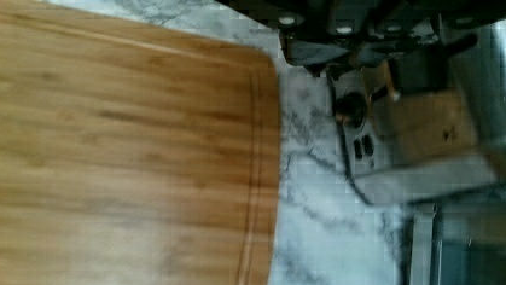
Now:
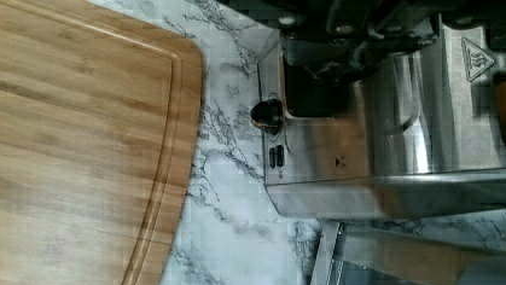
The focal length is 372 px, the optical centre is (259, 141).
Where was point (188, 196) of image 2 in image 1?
[279, 197]
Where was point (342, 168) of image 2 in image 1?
[452, 140]
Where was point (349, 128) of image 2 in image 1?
[456, 99]
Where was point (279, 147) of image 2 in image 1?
[366, 138]
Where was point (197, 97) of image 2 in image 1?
[275, 103]
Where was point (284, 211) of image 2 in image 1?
[374, 201]
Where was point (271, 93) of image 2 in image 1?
[347, 88]
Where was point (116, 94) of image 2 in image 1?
[205, 110]
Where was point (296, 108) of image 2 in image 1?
[402, 87]
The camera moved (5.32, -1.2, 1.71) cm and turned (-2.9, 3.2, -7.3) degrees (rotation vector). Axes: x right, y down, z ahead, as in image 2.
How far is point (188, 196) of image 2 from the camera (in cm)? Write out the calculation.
Match in image 1: (279, 197)
Lens distortion: small
With the camera's turn undone = (279, 197) rotated by (2.9, -3.2, 7.3) degrees = (252, 179)
Parallax in x = 252 - 188 = 64 px
Pixels from centre = 252 - 259 = -7 px
Depth = (focal length * move right - pixels from centre * move ahead) / parallax = (372 * 5.32 - (-7) * 1.71) / 64 = (1979.04 - (-11.97)) / 64 = 1991.01 / 64 = 31.1 cm
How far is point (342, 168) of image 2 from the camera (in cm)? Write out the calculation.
Match in image 1: (452, 140)
Lens distortion: small
With the camera's turn undone = (452, 140) rotated by (2.9, -3.2, 7.3) degrees = (426, 144)
Parallax in x = 426 - 342 = 84 px
Pixels from centre = 426 - 259 = 167 px
Depth = (focal length * move right - pixels from centre * move ahead) / parallax = (372 * 5.32 - 167 * 1.71) / 84 = (1979.04 - 285.57) / 84 = 1693.47 / 84 = 20.2 cm
